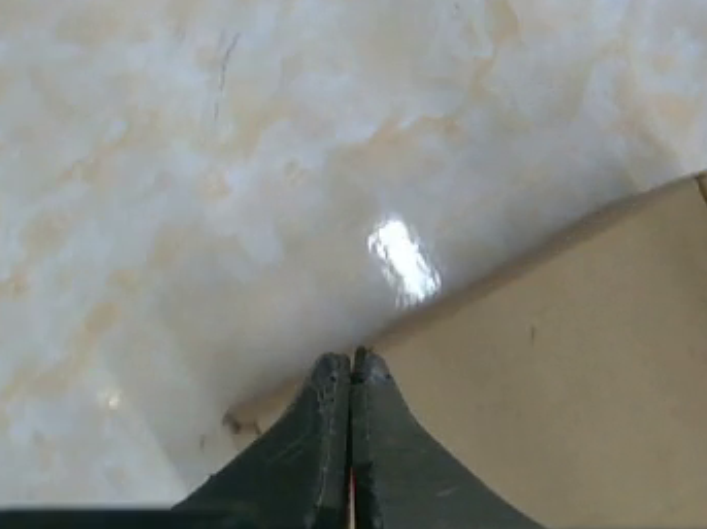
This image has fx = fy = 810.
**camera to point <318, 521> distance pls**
Looks like 0.074 m.

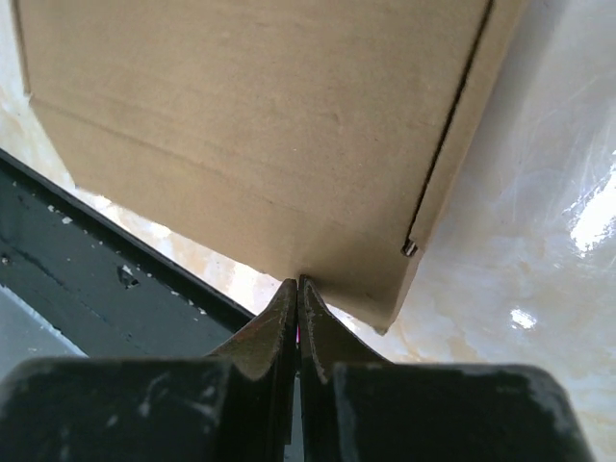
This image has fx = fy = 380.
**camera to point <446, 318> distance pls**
Looks like 0.161 m.

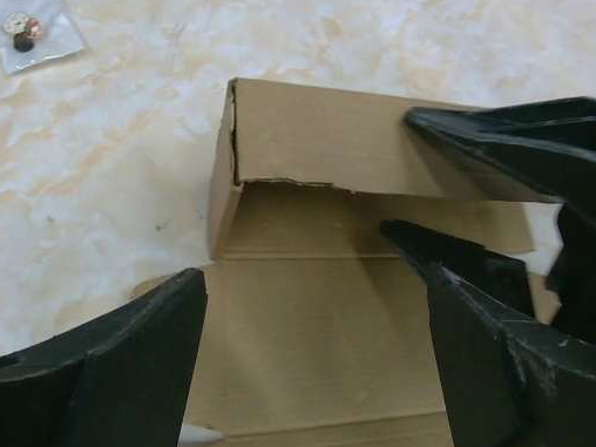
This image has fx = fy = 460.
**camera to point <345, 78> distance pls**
Looks like 0.327 m.

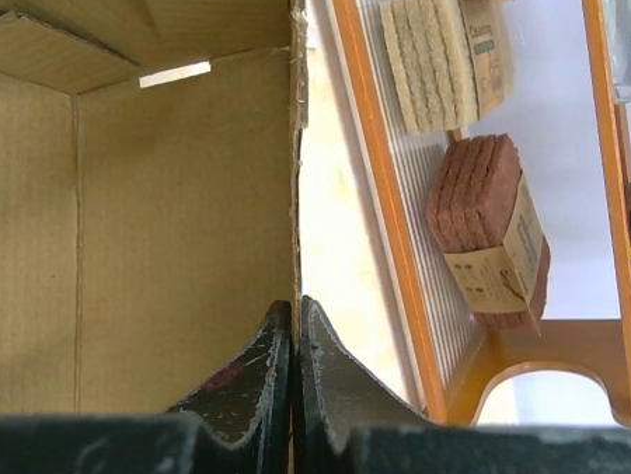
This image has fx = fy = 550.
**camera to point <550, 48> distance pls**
Looks like 0.594 m.

